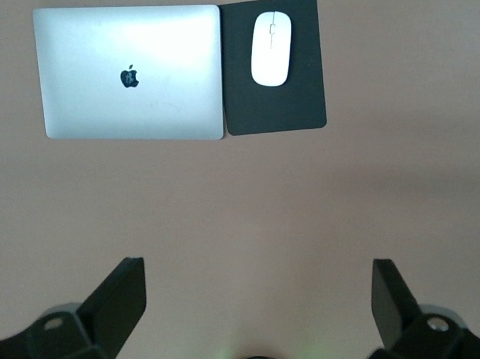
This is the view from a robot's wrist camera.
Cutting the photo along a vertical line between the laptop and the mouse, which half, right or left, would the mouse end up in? right
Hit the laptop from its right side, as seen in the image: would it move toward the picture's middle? no
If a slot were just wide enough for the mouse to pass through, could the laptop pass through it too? no
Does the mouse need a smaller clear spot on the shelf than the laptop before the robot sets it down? yes
